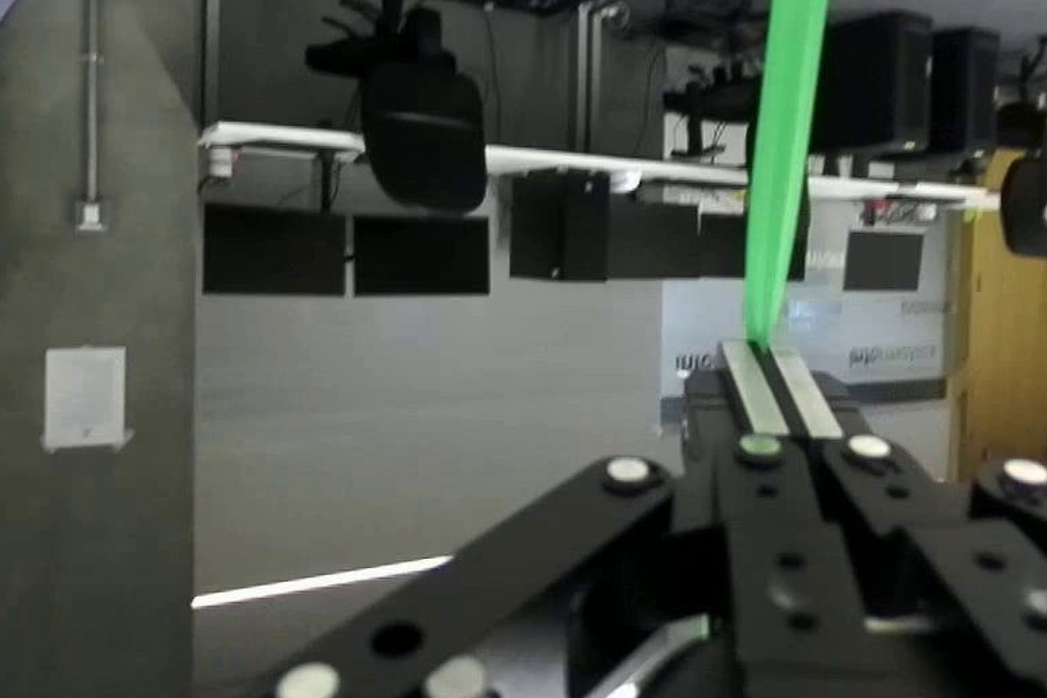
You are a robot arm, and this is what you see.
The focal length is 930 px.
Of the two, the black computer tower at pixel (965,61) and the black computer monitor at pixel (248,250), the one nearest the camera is the black computer monitor.
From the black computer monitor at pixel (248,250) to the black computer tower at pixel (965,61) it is 302.9 cm.
